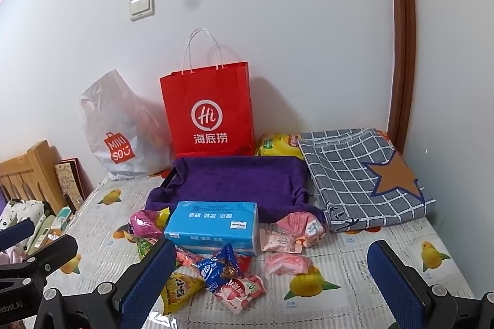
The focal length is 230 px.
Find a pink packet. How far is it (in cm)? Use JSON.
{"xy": [288, 263], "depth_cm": 32.4}
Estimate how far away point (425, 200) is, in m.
0.410
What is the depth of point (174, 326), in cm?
25.1
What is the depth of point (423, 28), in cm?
43.3
